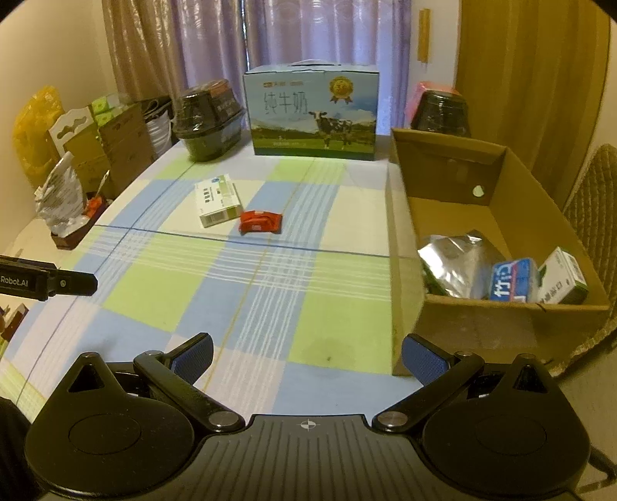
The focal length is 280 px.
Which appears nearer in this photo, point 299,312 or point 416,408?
point 416,408

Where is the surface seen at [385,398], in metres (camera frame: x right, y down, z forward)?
(0.076, 0.129, 0.256)

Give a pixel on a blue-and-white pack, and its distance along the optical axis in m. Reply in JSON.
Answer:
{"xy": [513, 281], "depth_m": 0.246}

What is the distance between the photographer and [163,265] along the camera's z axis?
401 mm

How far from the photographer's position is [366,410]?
0.249m

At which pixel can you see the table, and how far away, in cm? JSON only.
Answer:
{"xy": [247, 297], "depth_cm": 35.6}

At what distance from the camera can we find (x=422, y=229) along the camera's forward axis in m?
0.424

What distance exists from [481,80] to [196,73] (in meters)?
1.448

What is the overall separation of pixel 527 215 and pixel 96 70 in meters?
2.341

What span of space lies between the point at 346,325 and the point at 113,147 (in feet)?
4.146

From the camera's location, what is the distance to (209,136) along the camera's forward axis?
569 millimetres

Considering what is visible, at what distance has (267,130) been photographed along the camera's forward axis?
1.875 ft

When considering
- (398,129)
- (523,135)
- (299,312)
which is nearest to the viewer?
(299,312)

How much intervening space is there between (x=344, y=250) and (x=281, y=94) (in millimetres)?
353

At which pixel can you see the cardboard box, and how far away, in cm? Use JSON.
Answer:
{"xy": [455, 320], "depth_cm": 19.1}

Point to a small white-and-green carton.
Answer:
(563, 276)

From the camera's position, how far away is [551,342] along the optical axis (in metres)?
0.194

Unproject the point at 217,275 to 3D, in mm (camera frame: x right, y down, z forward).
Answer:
(-123, 11, 382)

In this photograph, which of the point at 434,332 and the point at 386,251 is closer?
the point at 434,332

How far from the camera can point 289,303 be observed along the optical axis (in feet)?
1.135

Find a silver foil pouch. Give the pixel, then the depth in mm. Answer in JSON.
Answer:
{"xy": [459, 262], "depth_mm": 277}

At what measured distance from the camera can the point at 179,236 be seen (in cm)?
44.8
